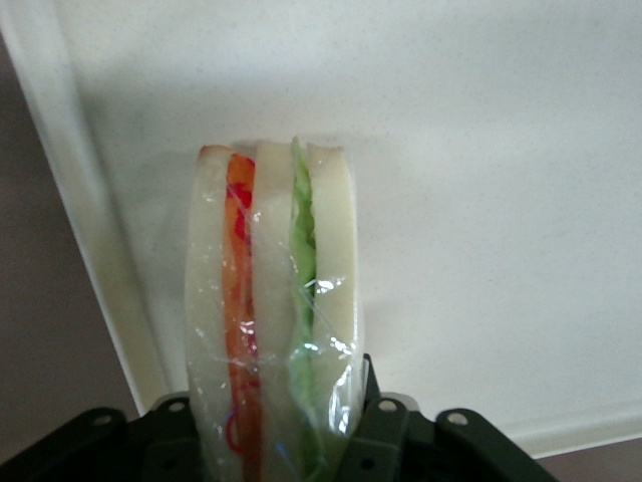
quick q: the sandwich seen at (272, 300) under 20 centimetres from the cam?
yes

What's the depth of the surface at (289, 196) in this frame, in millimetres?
105 millimetres

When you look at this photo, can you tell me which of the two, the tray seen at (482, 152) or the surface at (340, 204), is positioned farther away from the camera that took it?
the tray seen at (482, 152)

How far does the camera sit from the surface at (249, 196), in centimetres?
10.7 centimetres

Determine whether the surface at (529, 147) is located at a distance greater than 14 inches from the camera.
no

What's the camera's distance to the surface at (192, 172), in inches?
5.5 inches

